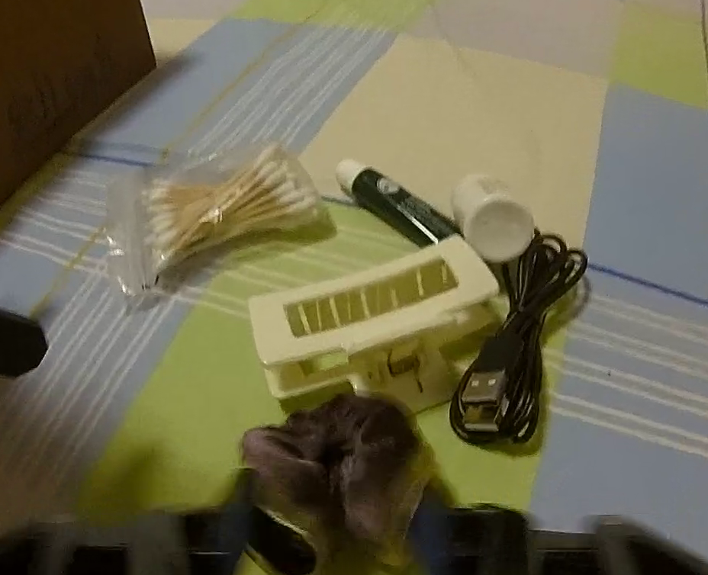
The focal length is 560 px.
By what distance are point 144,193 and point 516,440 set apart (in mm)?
190

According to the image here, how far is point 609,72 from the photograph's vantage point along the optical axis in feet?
1.104

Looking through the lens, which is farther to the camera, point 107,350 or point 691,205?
point 691,205

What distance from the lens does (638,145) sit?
28.8 centimetres

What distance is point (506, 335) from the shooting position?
0.623ft

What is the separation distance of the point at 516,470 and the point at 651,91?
0.276 metres

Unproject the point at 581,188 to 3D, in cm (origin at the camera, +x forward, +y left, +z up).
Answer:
(26.6, -11.2, 5.1)

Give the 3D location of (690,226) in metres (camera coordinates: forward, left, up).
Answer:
(0.249, -0.167, 0.034)

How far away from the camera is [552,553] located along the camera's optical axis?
3.12 inches

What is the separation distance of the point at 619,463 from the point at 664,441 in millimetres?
22

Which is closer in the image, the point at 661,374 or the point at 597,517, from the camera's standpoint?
the point at 597,517

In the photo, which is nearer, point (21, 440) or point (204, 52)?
point (21, 440)

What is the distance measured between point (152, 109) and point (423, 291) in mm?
225

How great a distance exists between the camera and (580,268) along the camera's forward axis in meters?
0.213

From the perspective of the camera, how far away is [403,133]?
0.969 ft

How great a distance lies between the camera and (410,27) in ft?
1.232

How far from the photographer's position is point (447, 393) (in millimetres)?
195

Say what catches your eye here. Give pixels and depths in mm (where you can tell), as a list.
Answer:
- small white bottle (492, 211): 209 mm
- dark green tube (394, 201): 248 mm
- coiled black USB cable (516, 345)
- dark purple velvet scrunchie (333, 467)
